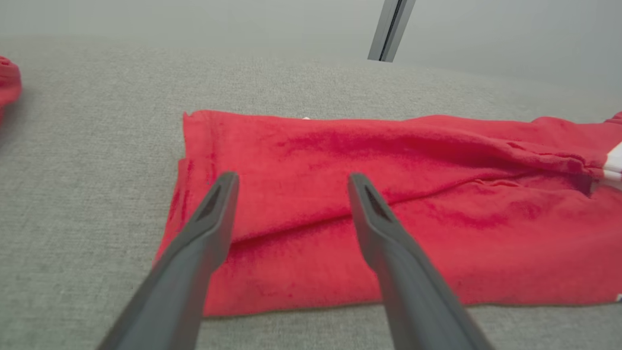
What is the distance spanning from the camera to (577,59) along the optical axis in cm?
68.6

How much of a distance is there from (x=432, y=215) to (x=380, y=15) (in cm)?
57.5

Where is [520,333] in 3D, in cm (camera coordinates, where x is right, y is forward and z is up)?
(9.9, 13.9, -7.5)

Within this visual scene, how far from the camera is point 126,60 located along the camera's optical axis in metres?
0.276

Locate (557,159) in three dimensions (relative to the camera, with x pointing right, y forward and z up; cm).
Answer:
(16.9, 19.9, 1.1)

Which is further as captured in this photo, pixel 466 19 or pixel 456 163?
pixel 466 19

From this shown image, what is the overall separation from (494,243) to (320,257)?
10.3cm

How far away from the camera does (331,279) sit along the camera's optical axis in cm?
13.5

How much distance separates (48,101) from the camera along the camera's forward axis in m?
0.205

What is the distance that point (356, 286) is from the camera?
0.135 m

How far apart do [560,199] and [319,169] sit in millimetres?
162

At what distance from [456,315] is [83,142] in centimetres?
21.8

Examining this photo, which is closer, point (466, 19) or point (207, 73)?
point (207, 73)

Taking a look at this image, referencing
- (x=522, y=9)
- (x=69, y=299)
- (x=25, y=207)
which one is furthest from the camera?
(x=522, y=9)

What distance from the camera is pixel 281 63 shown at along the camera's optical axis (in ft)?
1.014

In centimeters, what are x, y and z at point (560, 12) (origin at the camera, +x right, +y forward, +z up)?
(55.0, 61.3, 35.7)

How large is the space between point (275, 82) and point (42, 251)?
21.1 cm

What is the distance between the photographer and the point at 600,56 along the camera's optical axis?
67.9 centimetres

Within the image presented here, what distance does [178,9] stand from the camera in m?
0.570

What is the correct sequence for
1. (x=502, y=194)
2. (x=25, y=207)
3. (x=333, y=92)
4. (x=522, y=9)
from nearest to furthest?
(x=25, y=207) < (x=502, y=194) < (x=333, y=92) < (x=522, y=9)

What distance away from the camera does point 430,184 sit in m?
0.183
